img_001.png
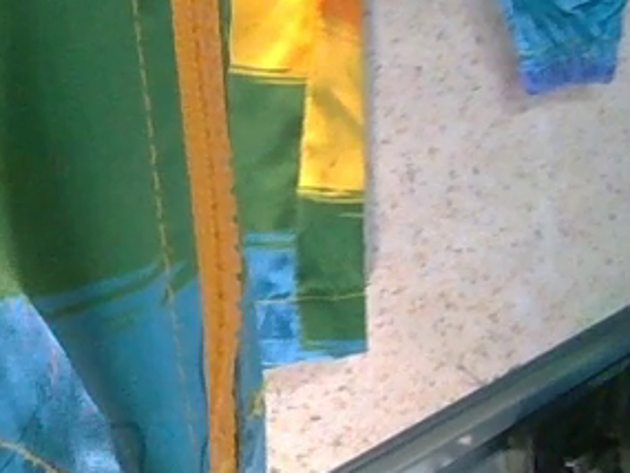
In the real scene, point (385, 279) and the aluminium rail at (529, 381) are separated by 12.5cm, point to point.
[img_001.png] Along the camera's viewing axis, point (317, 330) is 29.5cm out.
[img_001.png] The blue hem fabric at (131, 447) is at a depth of 8.6cm.
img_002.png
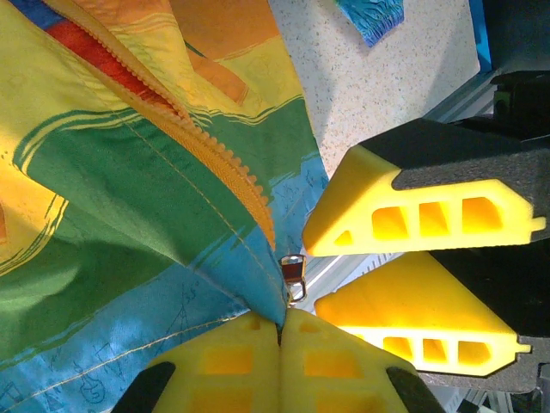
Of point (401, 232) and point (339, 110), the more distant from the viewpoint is point (339, 110).
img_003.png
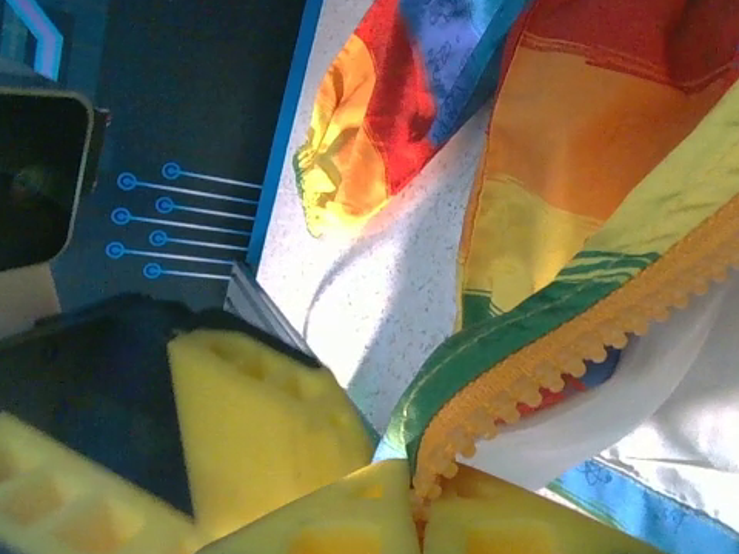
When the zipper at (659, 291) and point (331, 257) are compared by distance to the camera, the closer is the zipper at (659, 291).
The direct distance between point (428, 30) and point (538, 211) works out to 20.3cm.
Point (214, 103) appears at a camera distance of 62.2cm.
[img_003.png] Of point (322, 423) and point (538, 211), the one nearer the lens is point (322, 423).
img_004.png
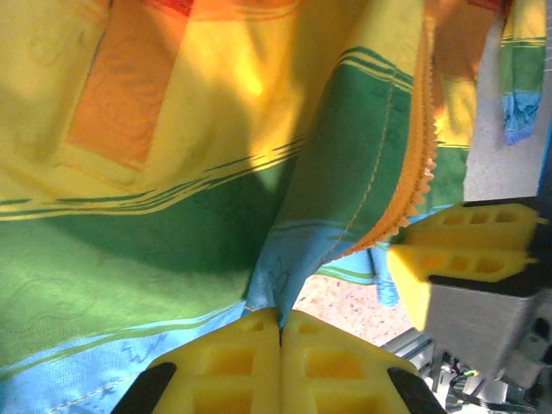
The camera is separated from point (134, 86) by 11.4cm.
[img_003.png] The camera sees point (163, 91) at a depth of 59.8cm.
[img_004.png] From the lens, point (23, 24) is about 8.6cm away.
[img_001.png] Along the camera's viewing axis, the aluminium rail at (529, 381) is 43.6cm out.
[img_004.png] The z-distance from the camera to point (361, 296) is 24.4cm.
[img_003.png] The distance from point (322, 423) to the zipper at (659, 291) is 8.3cm.
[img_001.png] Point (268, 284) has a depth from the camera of 27.8cm.
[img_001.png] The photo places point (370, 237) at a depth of 34.3cm.
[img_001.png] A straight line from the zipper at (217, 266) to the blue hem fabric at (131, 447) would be 2.2cm long.
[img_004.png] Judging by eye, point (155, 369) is 6.3cm from the camera.
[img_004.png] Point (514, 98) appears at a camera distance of 37.1cm.
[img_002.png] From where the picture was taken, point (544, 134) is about 10.1cm away.
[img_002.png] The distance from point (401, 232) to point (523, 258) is 6.4cm.
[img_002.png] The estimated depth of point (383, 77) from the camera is 41.1cm.
